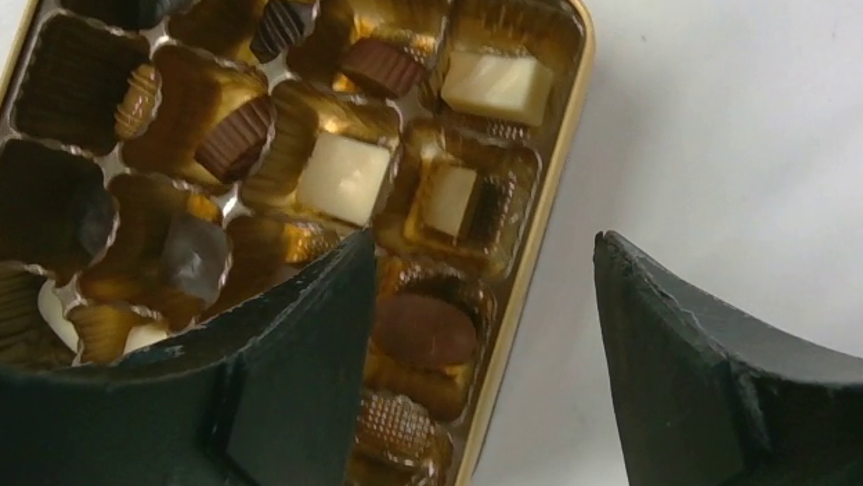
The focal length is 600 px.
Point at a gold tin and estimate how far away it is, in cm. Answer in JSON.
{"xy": [98, 123], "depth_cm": 21.5}
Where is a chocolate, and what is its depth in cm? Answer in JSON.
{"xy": [234, 141], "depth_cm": 20.2}
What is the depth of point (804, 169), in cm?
21.5
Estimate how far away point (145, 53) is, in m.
0.208
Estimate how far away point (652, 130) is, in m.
0.223
